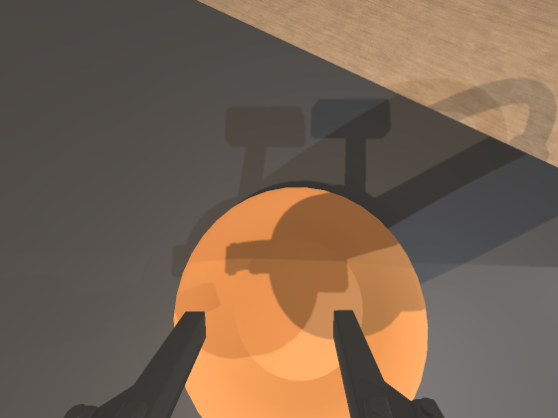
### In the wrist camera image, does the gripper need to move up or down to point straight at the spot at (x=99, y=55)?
up

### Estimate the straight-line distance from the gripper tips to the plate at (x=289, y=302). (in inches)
2.2in

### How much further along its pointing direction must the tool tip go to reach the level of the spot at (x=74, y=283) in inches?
3.1in

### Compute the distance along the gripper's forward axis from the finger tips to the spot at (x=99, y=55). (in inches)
6.9in

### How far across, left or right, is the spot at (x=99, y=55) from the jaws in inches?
left by 7.5in

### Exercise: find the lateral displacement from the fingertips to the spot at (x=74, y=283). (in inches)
left by 6.4in

